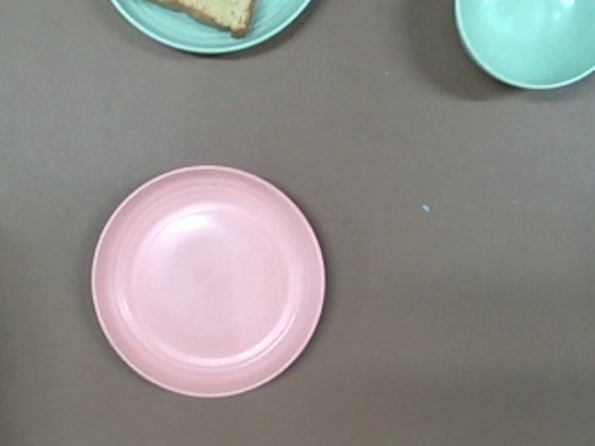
Find the depth of the pink plate near 209,281.
[1] 0.06 m [2] 0.29 m [3] 0.13 m [4] 0.62 m
4
So how far is the pink plate near 209,281 from the surface at 391,361?
[1] 0.18 m [2] 0.10 m
1
Let me know the depth of the surface at 391,361.
[1] 0.64 m [2] 0.29 m [3] 1.39 m [4] 0.13 m
1
From the camera, how far is the surface at 194,47?
[1] 0.35 m [2] 0.61 m [3] 0.20 m
2
Quick one: depth of the surface at 231,227?
[1] 2.33 m [2] 1.21 m [3] 0.62 m [4] 4.51 m
3
How far is the surface at 437,118 away from the surface at 317,337?
[1] 0.12 m [2] 0.21 m [3] 0.63 m [4] 0.37 m
2
Estimate how far from the lens the surface at 437,118 is.
[1] 0.63 m [2] 1.14 m
1
